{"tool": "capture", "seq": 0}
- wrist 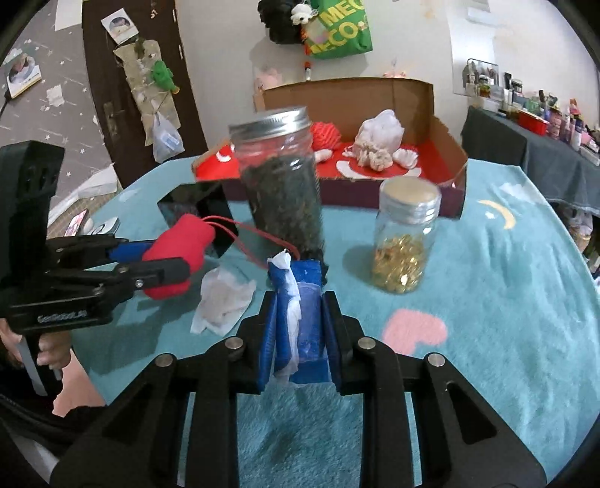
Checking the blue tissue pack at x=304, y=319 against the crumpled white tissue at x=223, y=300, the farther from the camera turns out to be the crumpled white tissue.
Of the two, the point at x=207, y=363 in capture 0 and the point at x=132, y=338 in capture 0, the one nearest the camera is the point at x=207, y=363 in capture 0.
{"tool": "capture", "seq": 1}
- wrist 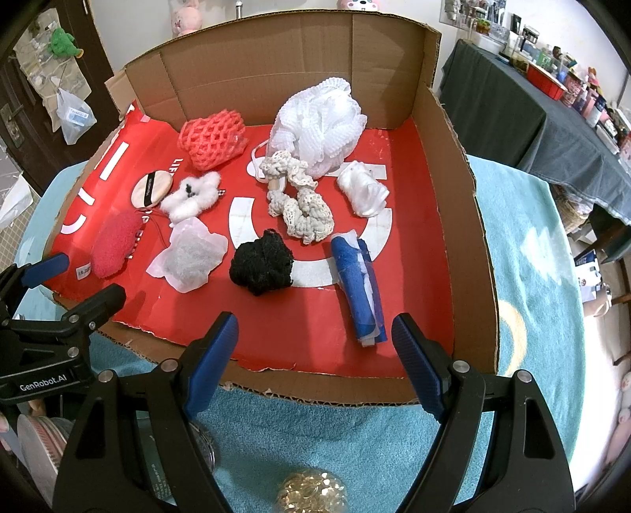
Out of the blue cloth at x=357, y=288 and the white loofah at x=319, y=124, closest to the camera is the blue cloth.
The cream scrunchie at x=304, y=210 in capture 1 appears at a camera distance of 17.0 cm.
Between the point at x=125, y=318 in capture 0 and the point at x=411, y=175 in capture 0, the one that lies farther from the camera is the point at x=411, y=175 in capture 0.
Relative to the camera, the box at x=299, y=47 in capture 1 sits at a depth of 17.4 cm.
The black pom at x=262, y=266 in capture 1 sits 14.5 cm from the camera.
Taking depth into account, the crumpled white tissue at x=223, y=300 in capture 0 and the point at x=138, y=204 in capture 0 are 39.1 cm apart.
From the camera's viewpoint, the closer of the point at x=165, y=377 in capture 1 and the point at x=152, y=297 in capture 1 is the point at x=165, y=377 in capture 1.
